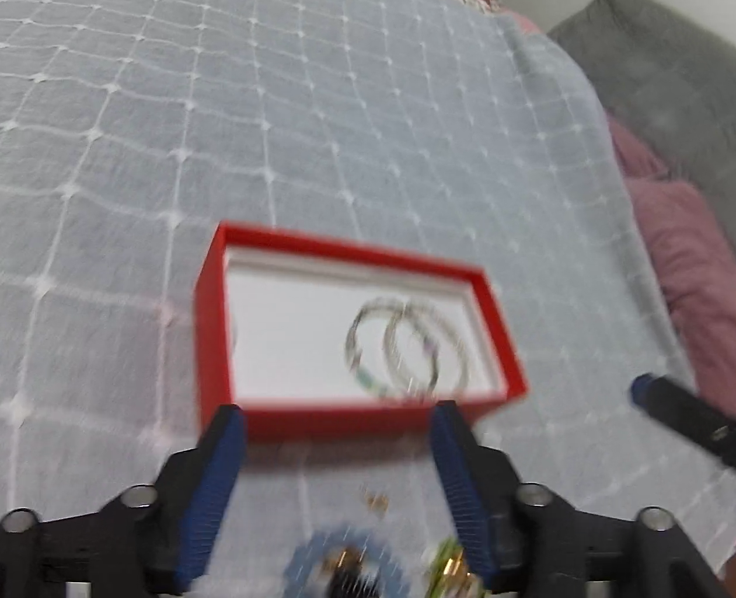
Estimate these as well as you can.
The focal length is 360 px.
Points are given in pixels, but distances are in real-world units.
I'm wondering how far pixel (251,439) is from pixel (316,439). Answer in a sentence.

A string stretched from pixel (316,439) to pixel (251,439) would measure 4 centimetres.

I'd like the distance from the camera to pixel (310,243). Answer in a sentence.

Seen from the camera, pixel (310,243) lies at a depth of 22 centimetres.

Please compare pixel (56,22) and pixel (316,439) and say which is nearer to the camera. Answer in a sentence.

Of pixel (56,22) and pixel (316,439), the shallower in depth is pixel (316,439).

